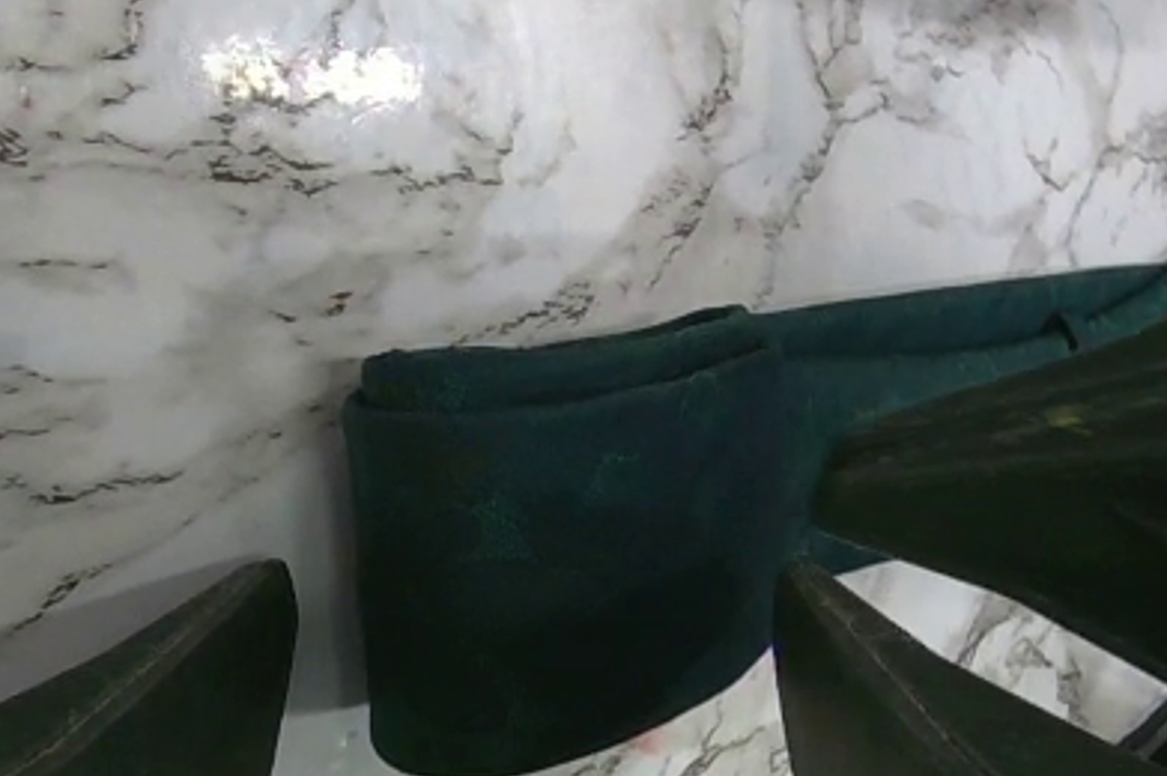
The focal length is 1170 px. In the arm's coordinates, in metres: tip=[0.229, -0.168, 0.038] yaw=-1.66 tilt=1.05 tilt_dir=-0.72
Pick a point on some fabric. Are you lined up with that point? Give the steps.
Fabric: pixel (583, 511)
Where the gripper would land if it went straight down: (499, 585)
Error right in the picture: about 0.011 m
Error up in the picture: about 0.008 m
Picture right, in the arm's axes = (cos(yaw), sin(yaw)) = (cos(-1.66), sin(-1.66)) = (-0.089, -0.996)
Picture up, in the arm's axes = (-sin(yaw), cos(yaw)) = (0.996, -0.089)
Move = error right * picture right + error up * picture up = 0.011 * (-0.089, -0.996) + 0.008 * (0.996, -0.089) = (0.007, -0.012) m
Goal = tip + move = (0.229, -0.168) + (0.007, -0.012) = (0.236, -0.180) m
Length of the move = sqrt(0.007^2 + (-0.012)^2) = 0.014 m
Lined up (within 0.02 m)? 0.014 < 0.02, so yes
